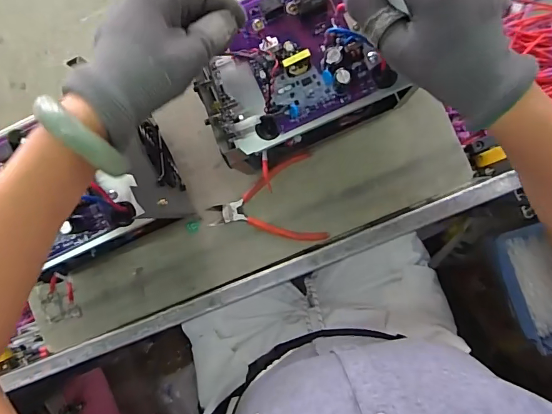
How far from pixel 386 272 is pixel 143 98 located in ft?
1.530

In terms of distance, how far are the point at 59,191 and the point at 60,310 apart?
35.4 centimetres

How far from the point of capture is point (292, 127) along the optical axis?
40.7 centimetres

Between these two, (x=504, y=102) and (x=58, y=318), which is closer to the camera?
(x=504, y=102)

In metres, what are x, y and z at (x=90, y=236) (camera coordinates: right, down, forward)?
(-0.184, 0.029, 0.415)

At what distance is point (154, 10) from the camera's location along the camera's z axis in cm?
26.6

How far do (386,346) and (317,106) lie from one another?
22.1cm

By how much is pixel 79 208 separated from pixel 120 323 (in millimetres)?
217

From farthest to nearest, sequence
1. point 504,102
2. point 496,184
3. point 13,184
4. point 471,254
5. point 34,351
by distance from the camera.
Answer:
point 471,254
point 34,351
point 496,184
point 504,102
point 13,184

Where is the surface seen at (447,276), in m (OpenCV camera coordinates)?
(0.474, 0.193, 1.185)

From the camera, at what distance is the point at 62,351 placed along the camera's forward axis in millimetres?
562

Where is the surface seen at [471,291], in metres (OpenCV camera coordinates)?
(0.517, 0.222, 1.134)

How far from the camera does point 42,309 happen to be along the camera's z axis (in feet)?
1.843

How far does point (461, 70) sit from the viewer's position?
28.5 centimetres

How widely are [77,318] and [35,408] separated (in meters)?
0.411

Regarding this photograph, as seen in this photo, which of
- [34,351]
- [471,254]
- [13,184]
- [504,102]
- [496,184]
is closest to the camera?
[13,184]

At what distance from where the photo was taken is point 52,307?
561 millimetres

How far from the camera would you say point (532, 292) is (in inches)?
24.18

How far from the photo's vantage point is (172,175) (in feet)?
1.648

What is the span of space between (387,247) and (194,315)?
11.63 inches

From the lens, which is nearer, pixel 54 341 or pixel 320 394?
pixel 320 394

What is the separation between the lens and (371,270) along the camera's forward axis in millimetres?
639

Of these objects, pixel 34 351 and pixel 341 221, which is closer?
pixel 341 221
